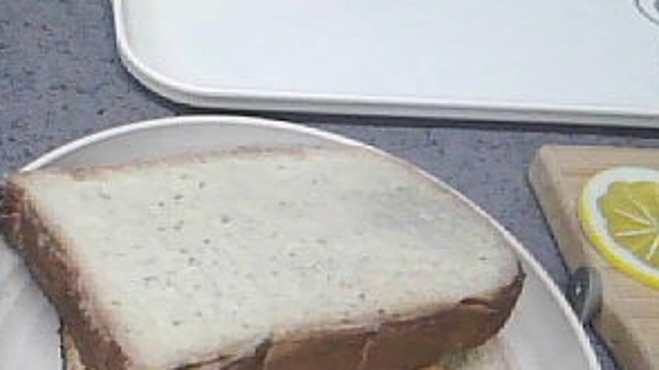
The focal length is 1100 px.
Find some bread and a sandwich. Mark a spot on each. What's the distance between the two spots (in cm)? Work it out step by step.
Bread: pixel (211, 279), depth ≈ 29.8 cm
Sandwich: pixel (281, 312), depth ≈ 28.7 cm
Difference across the image ≈ 2.0 cm
Depth difference = 29.8 − 28.7 = 1.1 cm
Straight-line distance = √(difference across the image² + depth difference²) = √(2.0² + 1.1²) = 2.3 cm
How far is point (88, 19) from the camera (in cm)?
45.1
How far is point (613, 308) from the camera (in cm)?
36.9
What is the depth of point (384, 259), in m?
0.318
